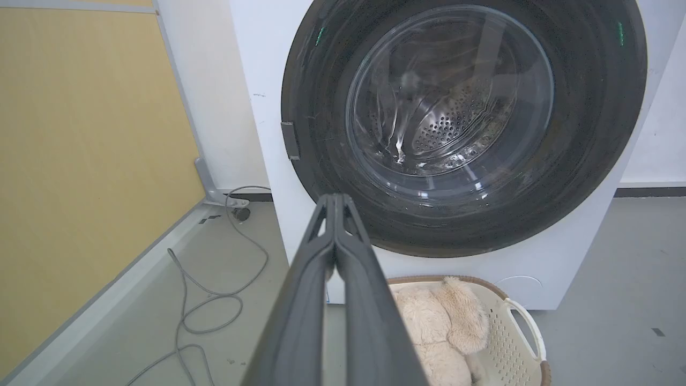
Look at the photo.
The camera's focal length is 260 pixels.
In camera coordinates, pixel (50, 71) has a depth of 56.0 cm.
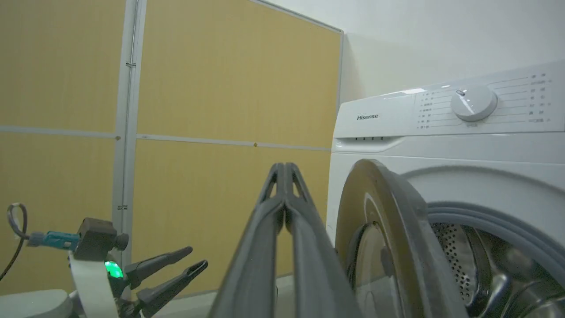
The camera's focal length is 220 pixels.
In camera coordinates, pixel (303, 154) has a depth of 116.6 cm.
